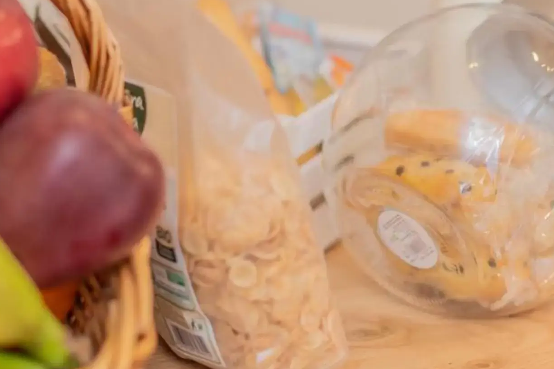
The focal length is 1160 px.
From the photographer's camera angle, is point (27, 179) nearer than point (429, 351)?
Yes

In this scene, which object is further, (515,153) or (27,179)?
(515,153)

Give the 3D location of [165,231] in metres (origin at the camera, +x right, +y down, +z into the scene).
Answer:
(-0.06, 0.02, 0.60)

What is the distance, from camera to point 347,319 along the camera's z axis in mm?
710

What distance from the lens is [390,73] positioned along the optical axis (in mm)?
736

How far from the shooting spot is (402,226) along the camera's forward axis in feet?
2.28

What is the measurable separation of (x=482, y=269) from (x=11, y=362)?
0.30 metres

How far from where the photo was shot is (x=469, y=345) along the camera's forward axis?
685mm

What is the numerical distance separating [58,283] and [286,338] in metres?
0.14

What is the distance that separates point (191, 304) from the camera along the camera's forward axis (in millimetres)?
607

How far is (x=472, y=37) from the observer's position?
2.38ft

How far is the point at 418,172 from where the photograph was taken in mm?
678

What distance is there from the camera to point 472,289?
695mm

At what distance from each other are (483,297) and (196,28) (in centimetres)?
24

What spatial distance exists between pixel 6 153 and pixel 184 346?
18cm

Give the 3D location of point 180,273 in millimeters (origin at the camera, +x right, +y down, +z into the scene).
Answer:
(-50, 46, 599)

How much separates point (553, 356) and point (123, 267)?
27cm

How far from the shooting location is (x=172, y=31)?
1.99 feet

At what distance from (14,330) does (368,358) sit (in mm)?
243

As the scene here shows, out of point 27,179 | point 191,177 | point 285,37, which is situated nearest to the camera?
point 27,179

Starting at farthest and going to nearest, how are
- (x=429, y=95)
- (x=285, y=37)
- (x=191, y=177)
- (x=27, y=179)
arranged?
1. (x=285, y=37)
2. (x=429, y=95)
3. (x=191, y=177)
4. (x=27, y=179)

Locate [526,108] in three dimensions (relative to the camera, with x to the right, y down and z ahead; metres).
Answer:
(0.15, -0.05, 0.70)
